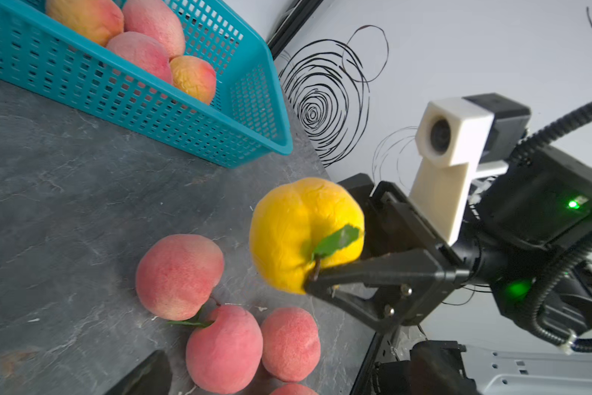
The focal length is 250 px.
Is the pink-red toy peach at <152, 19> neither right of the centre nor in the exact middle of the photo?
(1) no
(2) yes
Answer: (2)
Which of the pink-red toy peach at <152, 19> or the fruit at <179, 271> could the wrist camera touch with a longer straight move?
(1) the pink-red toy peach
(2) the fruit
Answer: (1)
